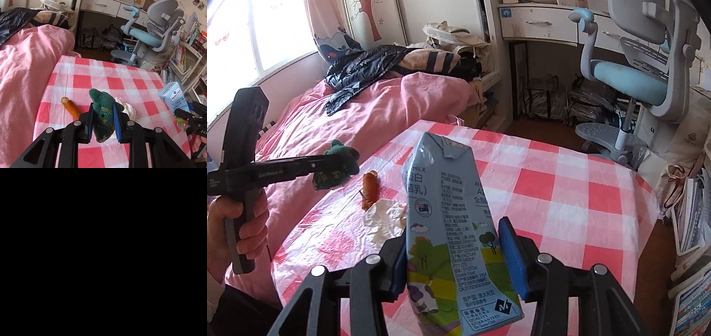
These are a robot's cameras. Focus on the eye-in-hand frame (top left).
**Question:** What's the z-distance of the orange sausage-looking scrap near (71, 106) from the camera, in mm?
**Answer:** Roughly 204 millimeters from the viewpoint.

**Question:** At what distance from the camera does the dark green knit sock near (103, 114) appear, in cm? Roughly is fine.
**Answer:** 10 centimeters from the camera.

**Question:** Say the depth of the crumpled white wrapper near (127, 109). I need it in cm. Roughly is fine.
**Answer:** Approximately 24 centimeters.

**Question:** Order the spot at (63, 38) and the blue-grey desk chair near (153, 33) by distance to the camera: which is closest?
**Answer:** The spot at (63, 38) is the nearer one.

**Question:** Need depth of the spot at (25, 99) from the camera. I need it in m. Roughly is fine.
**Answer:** Roughly 0.17 meters from the viewpoint.

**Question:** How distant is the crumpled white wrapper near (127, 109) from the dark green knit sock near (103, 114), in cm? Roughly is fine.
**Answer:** I'd say 15 centimeters.

